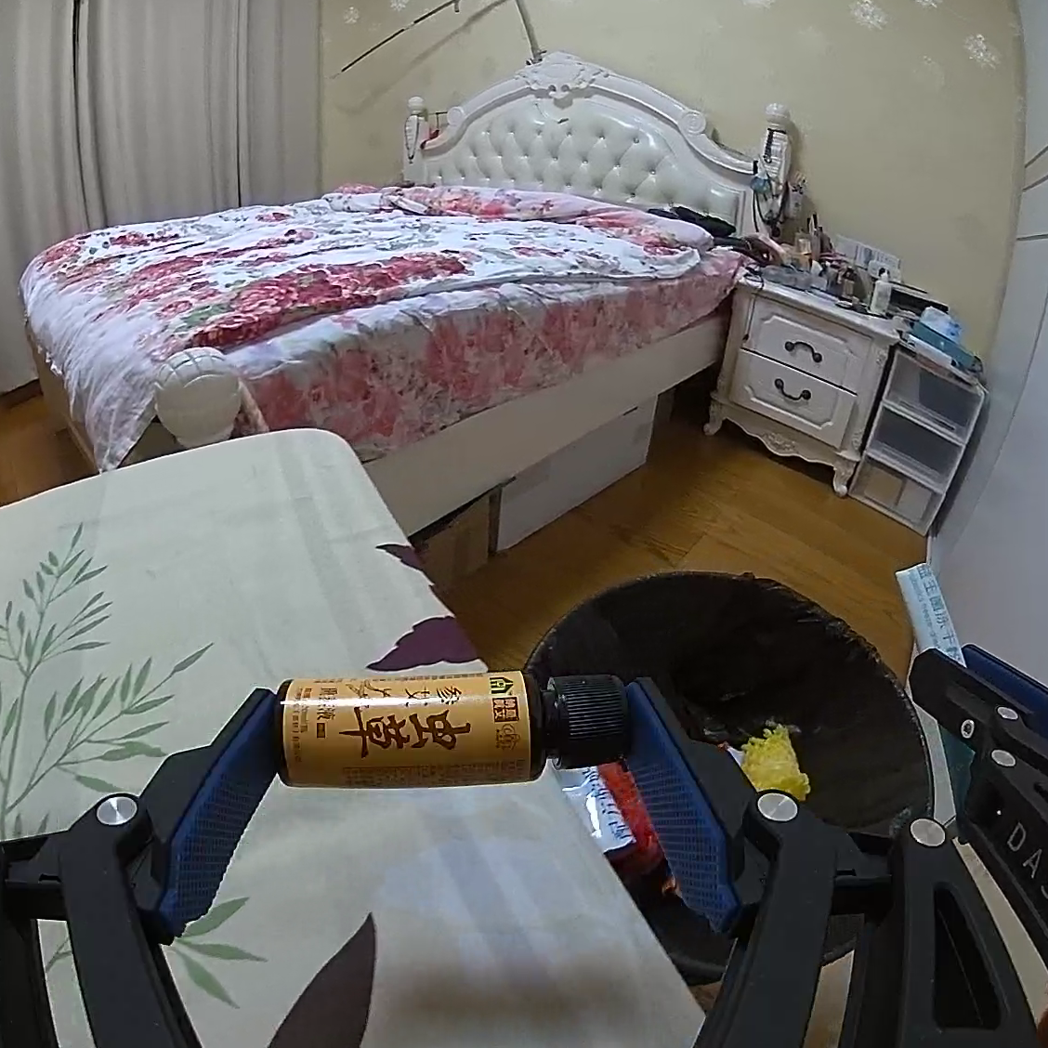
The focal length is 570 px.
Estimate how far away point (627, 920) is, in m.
0.150
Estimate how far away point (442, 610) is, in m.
0.258
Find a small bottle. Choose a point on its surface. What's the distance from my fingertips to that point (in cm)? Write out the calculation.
Where the fingertips would meet: pixel (445, 697), depth ≈ 13.1 cm
Small bottle: pixel (414, 731), depth ≈ 10.3 cm
Forward = object depth - fingertip depth = 10.3 - 13.1 = -2.8 cm
Right of the fingertips ≈ -0.6 cm
Down from the fingertips ≈ -0.1 cm
Distance = √(forward² + right² + down²) = √((-2.8)² + (-0.6)² + (-0.1)²) = 2.9 cm
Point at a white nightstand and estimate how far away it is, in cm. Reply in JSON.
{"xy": [802, 367], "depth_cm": 140.6}
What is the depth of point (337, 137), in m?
2.629
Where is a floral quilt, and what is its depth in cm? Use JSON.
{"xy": [378, 317], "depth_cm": 69.6}
